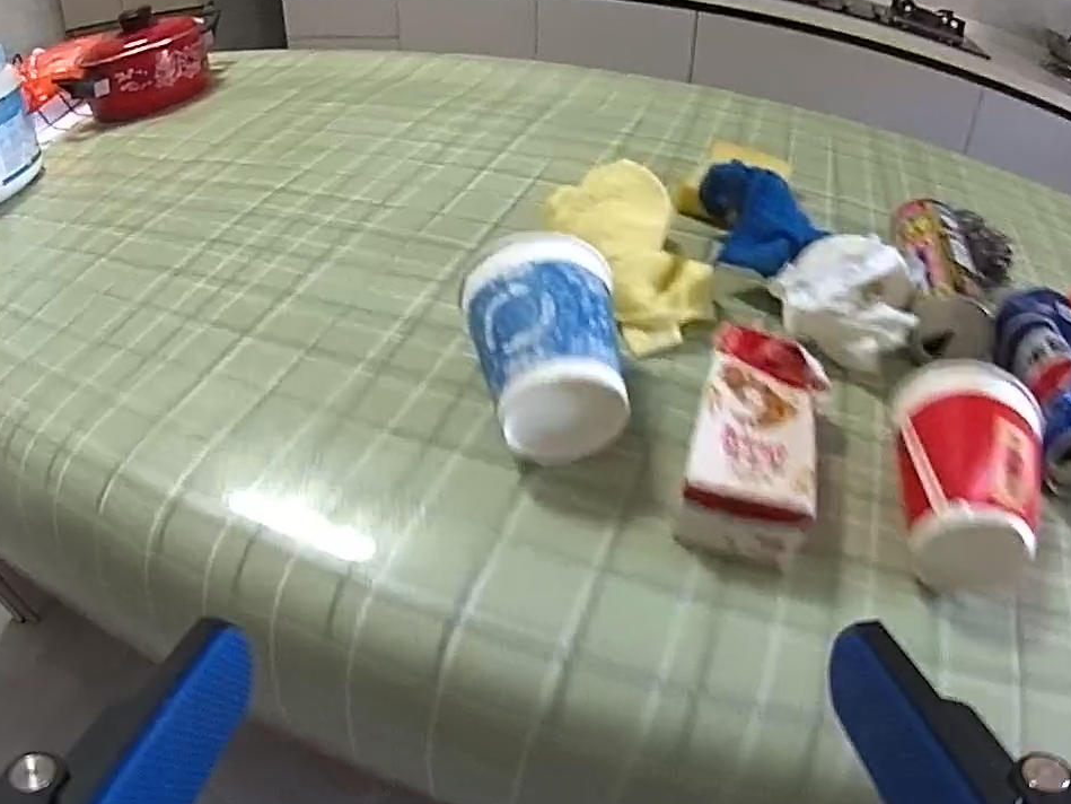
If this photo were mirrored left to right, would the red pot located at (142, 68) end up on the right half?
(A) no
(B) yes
B
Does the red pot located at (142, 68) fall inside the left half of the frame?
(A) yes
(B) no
A
